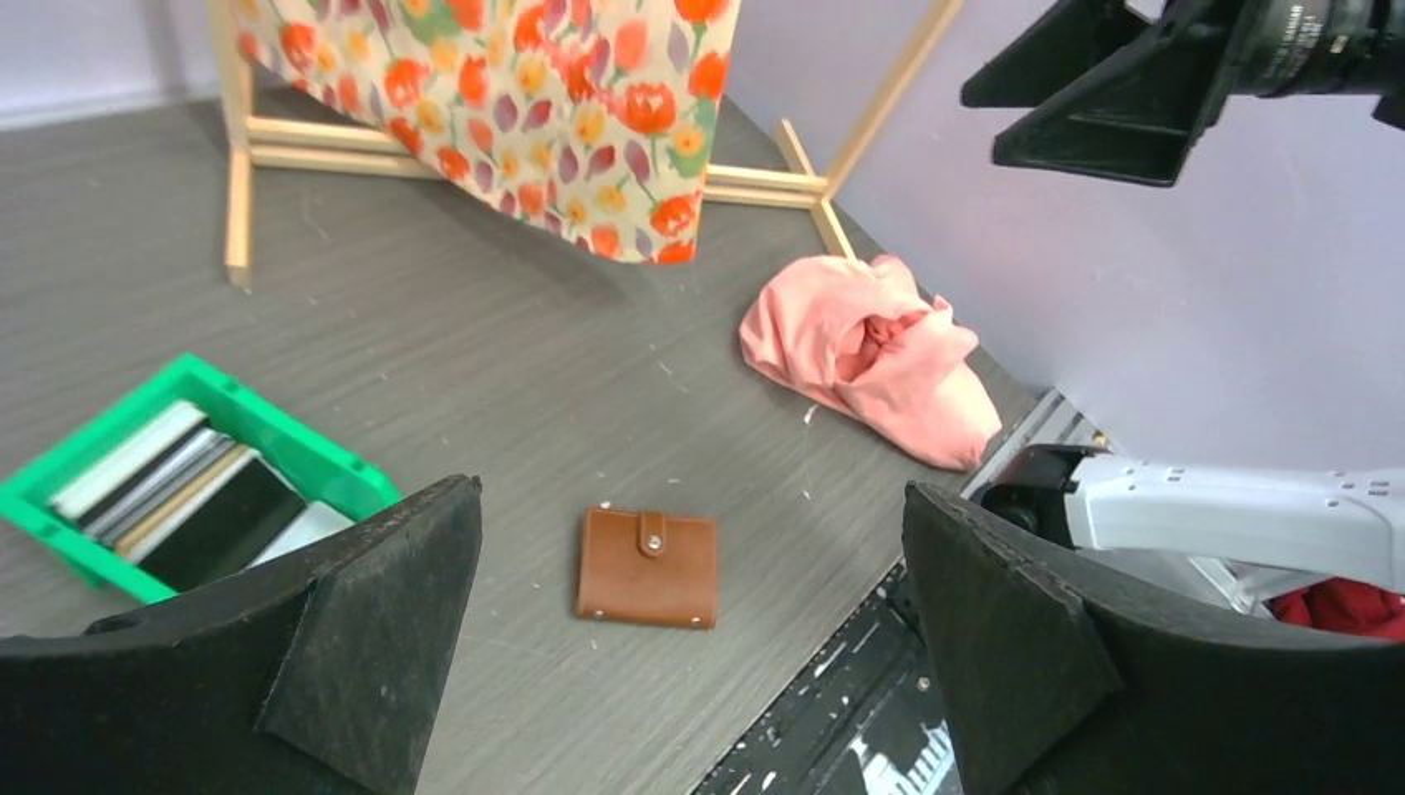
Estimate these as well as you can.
How wide does the hand have to open to take the brown leather cover seen at (646, 547) (meters)? Answer: Roughly 0.102 metres
